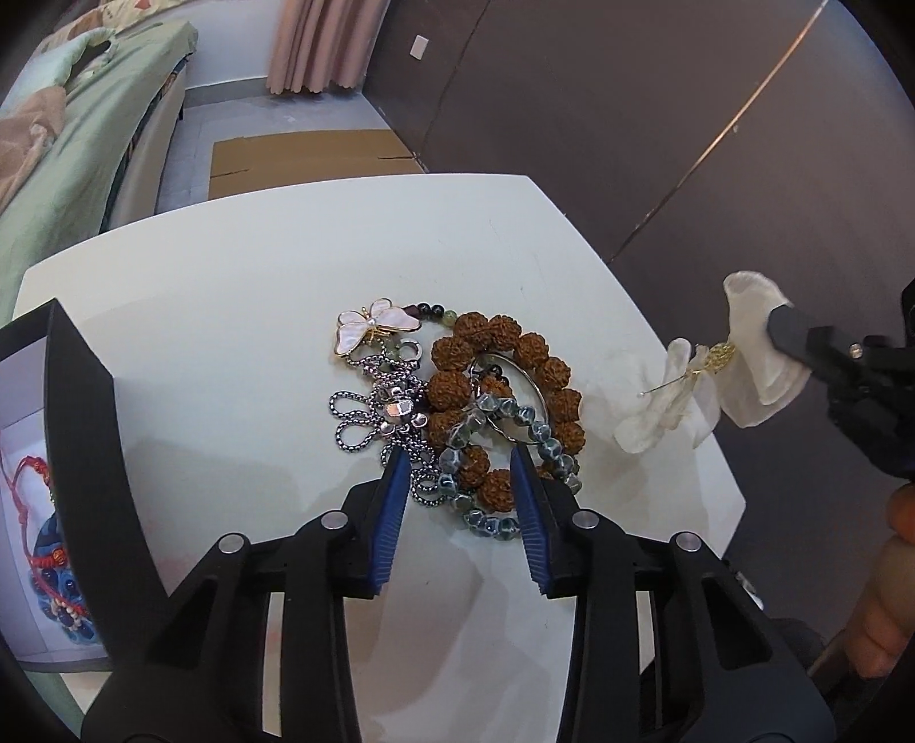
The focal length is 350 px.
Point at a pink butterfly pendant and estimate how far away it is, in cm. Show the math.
Pixel: (382, 318)
Edges: (337, 336), (405, 311)
Apparent size = √((405 − 337)² + (336 − 311)²) = 72 px
Real size ≈ 3.4 cm
Distance = focal length × real size ÷ apparent size = 350 × 3.4 ÷ 72 = 16.5 cm
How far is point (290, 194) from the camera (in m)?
0.191
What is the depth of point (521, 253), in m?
0.239
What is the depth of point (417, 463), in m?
0.143
